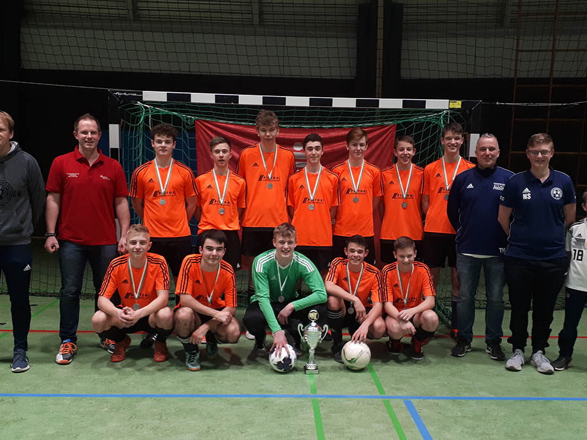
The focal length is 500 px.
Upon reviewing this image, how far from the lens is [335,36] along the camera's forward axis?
9.48 meters

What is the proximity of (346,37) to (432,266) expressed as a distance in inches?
252

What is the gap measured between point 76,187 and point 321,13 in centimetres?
713

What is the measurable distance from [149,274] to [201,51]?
6.87 metres

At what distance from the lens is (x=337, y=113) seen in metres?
7.69

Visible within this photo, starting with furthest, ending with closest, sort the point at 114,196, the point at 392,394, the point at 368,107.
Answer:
the point at 368,107
the point at 114,196
the point at 392,394

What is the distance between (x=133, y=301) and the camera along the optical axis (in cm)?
368

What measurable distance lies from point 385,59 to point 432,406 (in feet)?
24.5

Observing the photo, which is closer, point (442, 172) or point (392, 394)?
point (392, 394)

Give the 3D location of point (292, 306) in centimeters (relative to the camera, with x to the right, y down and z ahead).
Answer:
(0, 64, 370)

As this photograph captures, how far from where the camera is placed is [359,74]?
30.4 feet

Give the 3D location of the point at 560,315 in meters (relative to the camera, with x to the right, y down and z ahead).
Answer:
(2.84, 1.02, 5.31)

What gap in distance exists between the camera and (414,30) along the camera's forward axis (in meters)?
9.40

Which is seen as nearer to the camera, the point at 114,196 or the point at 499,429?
the point at 499,429

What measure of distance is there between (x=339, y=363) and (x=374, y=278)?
701 millimetres

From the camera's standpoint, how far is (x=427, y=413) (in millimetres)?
2911

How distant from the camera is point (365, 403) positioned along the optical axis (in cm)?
302

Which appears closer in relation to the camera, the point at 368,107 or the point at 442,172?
the point at 442,172

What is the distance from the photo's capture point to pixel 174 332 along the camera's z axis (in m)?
4.45

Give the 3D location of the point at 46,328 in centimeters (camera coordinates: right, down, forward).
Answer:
(-226, 99, 455)

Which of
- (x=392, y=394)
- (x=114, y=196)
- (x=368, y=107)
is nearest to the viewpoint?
(x=392, y=394)

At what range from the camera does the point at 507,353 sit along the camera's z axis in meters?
4.02

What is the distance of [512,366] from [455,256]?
1034 mm
